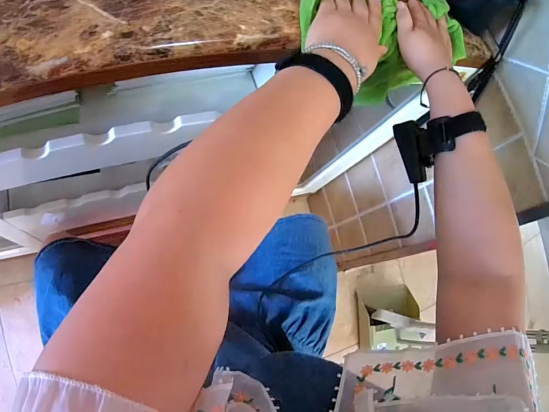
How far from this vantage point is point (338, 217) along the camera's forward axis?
3.740ft

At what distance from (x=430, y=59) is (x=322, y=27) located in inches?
5.18

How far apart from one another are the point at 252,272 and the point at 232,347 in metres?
0.181

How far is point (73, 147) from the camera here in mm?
383

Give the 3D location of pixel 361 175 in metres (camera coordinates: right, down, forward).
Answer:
(0.254, -0.088, 0.980)

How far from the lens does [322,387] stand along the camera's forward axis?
27.5 centimetres

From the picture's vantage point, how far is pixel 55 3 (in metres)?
0.240

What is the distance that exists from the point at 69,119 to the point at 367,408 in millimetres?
509

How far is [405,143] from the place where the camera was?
368mm

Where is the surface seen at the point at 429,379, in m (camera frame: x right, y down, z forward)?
(0.130, 0.139, 0.235)

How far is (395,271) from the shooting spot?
4.430 ft

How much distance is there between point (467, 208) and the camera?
27.7 centimetres

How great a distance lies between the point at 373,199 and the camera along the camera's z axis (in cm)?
96.7

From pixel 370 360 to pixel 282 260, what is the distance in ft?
1.183

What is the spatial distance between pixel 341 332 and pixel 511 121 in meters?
0.912

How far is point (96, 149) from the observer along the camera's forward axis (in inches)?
15.88

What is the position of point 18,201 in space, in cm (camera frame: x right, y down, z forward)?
(-52.8, -0.7, 57.4)
